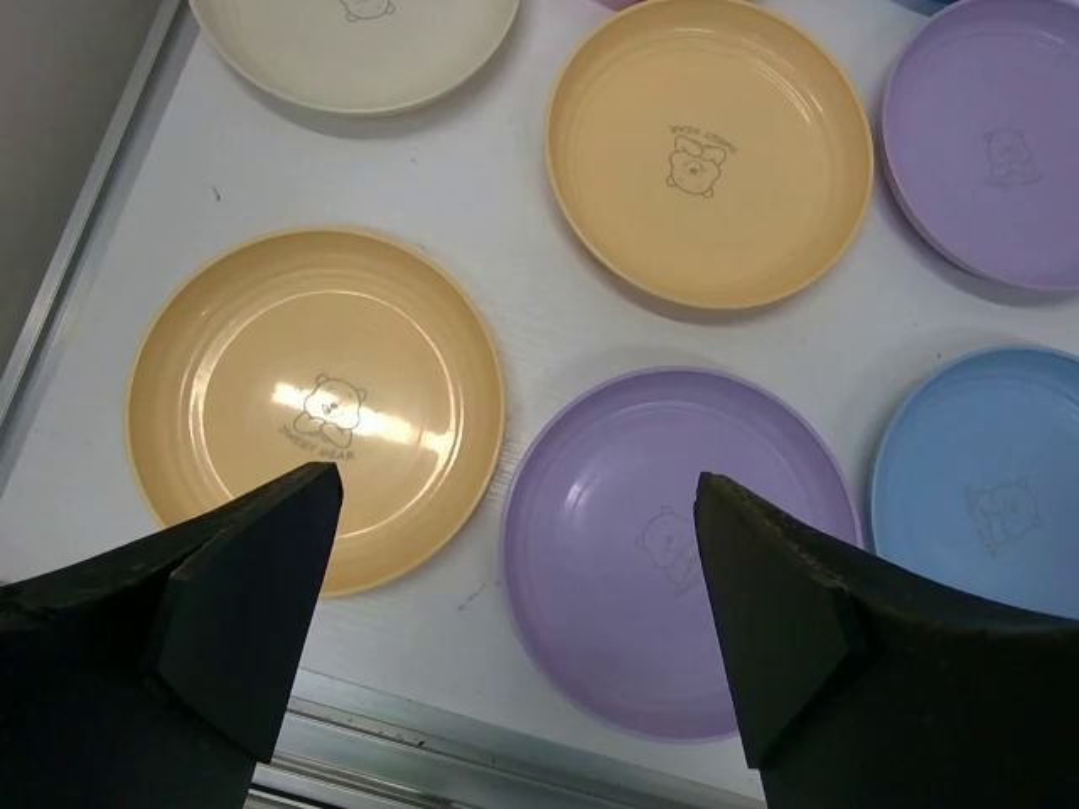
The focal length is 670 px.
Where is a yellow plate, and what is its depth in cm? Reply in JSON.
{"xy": [316, 344], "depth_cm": 37.4}
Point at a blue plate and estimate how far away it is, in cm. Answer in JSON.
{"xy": [975, 476], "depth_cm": 39.6}
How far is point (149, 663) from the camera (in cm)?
8.0
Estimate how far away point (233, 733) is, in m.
0.102
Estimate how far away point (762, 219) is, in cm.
40.7
